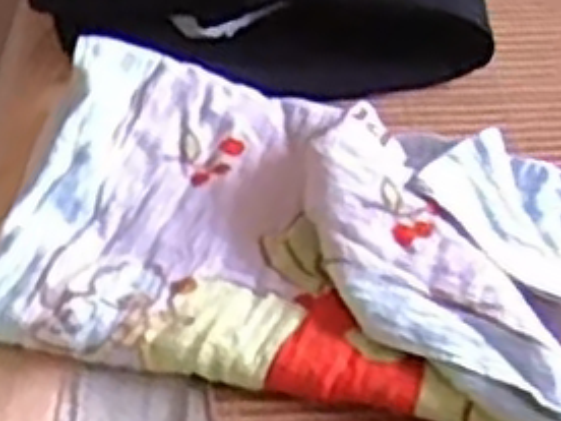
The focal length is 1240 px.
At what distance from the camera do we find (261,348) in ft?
1.85

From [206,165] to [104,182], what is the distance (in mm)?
54

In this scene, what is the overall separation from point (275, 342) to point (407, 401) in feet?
0.22

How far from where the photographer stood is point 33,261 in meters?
0.60

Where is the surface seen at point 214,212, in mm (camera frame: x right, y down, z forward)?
(-33, 1, 628)

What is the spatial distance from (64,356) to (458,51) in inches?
12.10

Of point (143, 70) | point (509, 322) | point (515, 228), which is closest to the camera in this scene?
point (509, 322)

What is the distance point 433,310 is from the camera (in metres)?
0.56

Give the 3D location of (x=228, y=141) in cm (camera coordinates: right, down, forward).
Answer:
(-2.8, -3.7, 67.1)

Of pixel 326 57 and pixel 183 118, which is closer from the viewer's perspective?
pixel 183 118

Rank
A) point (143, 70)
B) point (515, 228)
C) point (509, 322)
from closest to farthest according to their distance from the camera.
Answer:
point (509, 322), point (515, 228), point (143, 70)

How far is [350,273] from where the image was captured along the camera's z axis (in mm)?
580

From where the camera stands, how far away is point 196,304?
1.902ft

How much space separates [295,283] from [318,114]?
0.417 ft

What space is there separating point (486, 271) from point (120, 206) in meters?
0.19

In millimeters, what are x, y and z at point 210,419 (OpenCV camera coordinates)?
(-31, 93, 552)

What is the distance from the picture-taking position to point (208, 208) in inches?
24.83

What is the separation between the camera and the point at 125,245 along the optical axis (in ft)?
2.00

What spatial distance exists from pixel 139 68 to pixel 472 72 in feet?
0.66

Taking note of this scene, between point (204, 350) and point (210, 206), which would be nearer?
point (204, 350)

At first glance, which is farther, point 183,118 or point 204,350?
point 183,118

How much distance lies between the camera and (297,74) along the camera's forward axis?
75.4 centimetres

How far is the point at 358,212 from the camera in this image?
59.9 cm
